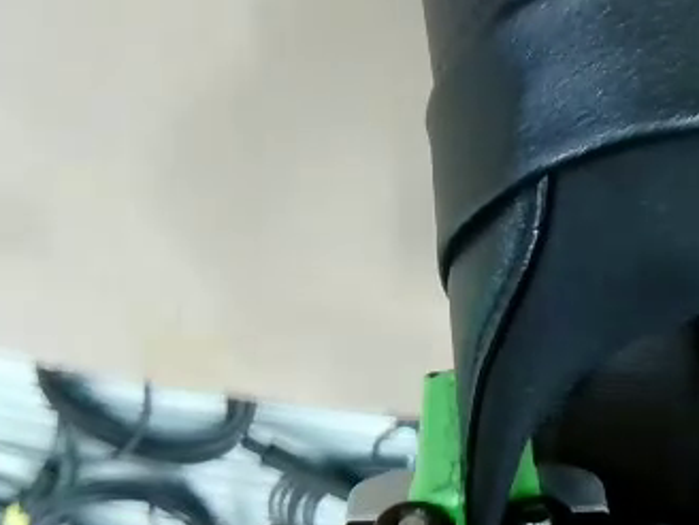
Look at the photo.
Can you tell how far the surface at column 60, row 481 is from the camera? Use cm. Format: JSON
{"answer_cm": 67.0}

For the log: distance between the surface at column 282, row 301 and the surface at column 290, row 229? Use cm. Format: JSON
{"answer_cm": 3.9}

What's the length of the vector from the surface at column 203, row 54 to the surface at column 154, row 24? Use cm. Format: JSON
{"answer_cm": 2.0}

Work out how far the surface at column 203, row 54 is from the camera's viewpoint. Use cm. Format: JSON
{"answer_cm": 25.7}

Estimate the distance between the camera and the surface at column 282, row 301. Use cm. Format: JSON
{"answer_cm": 32.5}

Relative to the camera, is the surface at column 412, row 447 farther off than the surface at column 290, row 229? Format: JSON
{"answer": true}

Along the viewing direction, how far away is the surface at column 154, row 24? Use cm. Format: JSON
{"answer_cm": 25.2}

